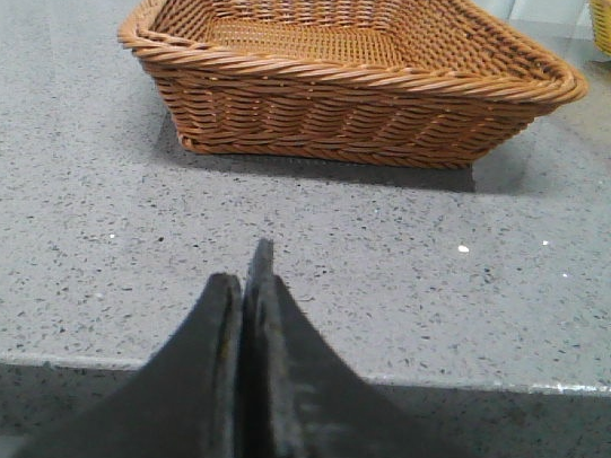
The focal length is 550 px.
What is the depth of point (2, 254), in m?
0.224
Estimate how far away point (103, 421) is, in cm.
6.4
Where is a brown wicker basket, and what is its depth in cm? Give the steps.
Location: (340, 68)
Opposite edges: (125, 48), (581, 75)
Span in pixels = √((581 - 125)² + (75 - 48)²) = 457 px
Actual span ≈ 23.0 cm
Depth = focal length × actual span / span in pixels = 550 × 23.0 / 457 = 27.7 cm
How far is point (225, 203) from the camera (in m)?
0.272
